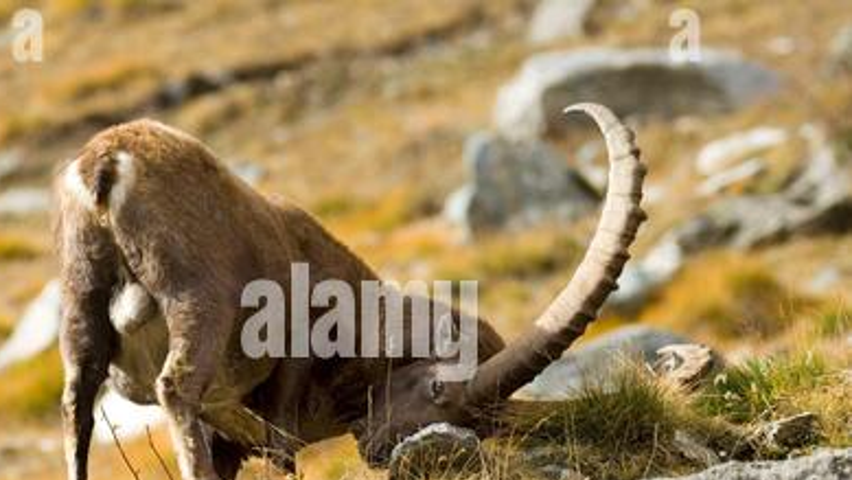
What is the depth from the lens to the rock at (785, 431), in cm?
920.3
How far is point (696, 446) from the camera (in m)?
9.242
